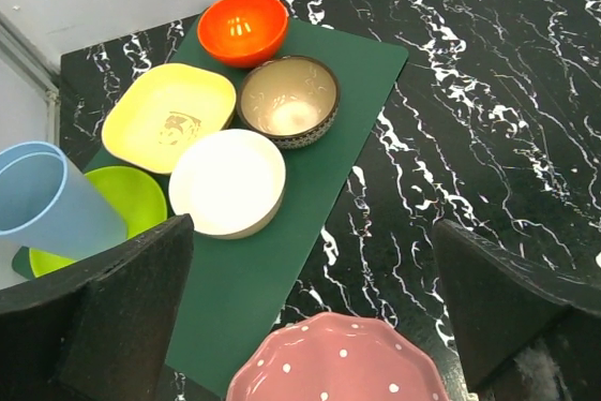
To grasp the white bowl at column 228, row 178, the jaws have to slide left.
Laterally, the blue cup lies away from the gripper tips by 10 inches to the left.
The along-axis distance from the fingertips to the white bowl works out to 8 inches.
